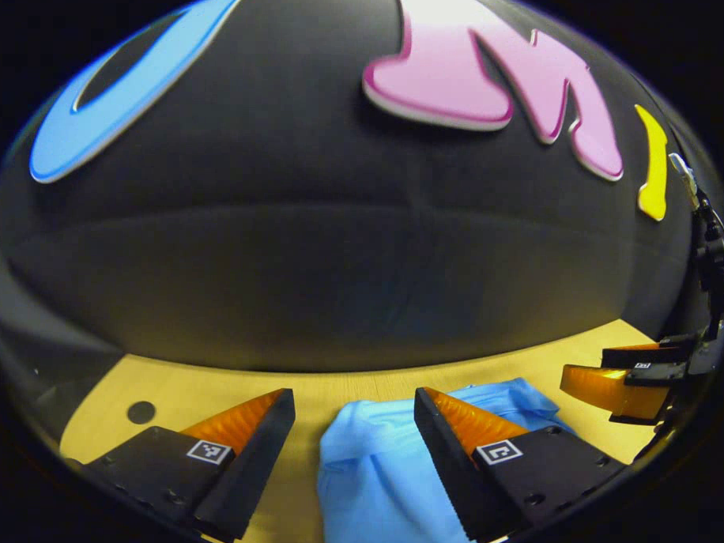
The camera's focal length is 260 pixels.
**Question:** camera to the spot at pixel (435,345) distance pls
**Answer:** 264 mm

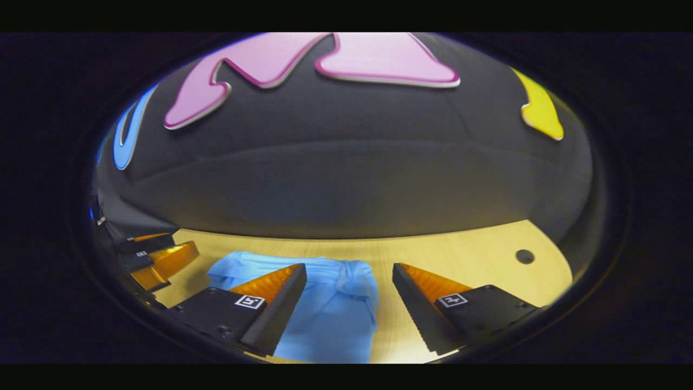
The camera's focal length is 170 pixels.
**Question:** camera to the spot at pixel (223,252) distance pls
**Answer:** 319 mm

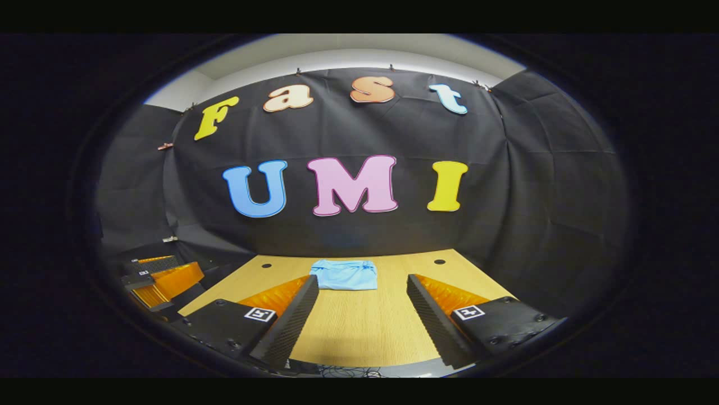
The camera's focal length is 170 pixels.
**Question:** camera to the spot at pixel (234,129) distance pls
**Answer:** 512 mm

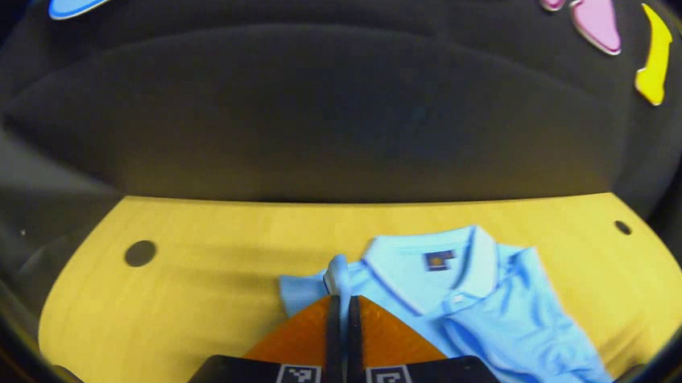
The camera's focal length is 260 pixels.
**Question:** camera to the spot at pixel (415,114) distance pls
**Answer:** 220 mm

